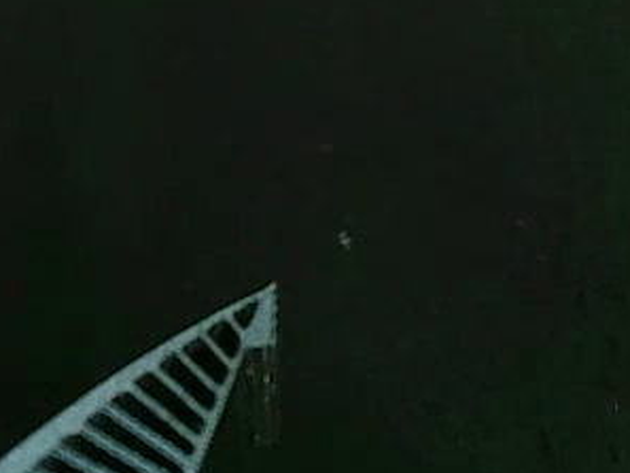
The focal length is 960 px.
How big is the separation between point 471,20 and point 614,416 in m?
0.17

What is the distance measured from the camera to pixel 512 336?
360 millimetres

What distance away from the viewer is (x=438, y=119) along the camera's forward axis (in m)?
0.40

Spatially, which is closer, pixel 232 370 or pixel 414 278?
pixel 232 370

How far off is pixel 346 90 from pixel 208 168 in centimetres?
6.7

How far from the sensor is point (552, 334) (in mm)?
358

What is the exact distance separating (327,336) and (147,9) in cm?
17.7

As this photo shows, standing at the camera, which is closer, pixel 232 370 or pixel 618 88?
pixel 232 370

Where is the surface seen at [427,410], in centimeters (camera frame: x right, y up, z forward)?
(4.1, -6.3, 35.6)

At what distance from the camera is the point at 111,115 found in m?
0.42

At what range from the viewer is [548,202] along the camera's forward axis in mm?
376

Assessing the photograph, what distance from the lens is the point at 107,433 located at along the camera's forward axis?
106mm

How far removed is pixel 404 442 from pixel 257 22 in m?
0.19

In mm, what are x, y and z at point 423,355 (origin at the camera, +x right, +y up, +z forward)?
(40, -44, 363)

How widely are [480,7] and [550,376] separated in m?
0.16

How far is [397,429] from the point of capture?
1.166ft

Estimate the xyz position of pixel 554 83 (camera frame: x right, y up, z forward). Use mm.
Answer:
(99, 63, 393)

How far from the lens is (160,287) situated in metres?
0.39

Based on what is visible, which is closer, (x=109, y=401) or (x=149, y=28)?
(x=109, y=401)

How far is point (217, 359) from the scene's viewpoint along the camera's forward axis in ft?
0.40
